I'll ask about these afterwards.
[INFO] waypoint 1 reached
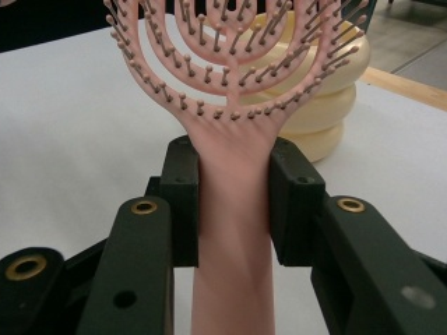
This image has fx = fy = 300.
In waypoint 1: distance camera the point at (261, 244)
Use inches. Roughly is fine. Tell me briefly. About 4 inches.
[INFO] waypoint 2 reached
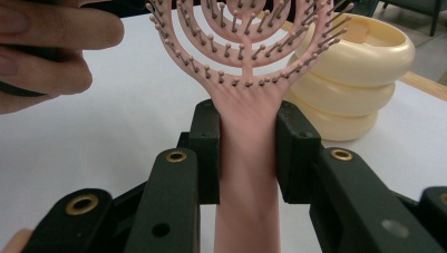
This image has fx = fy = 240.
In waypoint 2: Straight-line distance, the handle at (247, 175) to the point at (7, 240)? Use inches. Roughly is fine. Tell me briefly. Around 7 inches, point to point.
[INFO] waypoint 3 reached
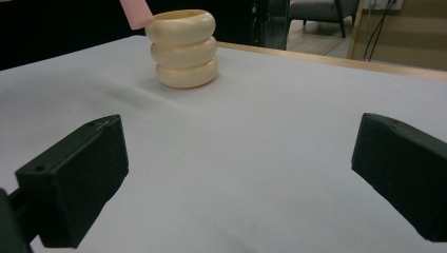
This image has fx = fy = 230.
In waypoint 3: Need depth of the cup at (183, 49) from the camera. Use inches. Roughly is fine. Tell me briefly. Close to 13 inches.
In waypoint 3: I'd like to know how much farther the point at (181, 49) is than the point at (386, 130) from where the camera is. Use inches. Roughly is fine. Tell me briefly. by 9 inches
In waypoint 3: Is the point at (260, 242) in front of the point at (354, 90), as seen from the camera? Yes
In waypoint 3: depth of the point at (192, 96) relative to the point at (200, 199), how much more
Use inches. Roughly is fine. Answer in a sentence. My estimate is 6 inches.
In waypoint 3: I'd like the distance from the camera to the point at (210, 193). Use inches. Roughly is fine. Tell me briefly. Approximately 7 inches.
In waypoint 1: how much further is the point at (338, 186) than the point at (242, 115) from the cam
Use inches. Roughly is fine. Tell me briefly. Estimated 6 inches.
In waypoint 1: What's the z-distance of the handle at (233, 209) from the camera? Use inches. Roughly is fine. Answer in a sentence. It's roughly 3 inches from the lens.
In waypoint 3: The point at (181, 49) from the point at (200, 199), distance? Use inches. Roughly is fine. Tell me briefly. Just about 9 inches.
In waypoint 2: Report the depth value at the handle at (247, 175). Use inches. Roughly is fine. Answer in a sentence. I'd estimate 3 inches.
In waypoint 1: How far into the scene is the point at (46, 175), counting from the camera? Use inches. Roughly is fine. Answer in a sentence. It's about 9 inches away.
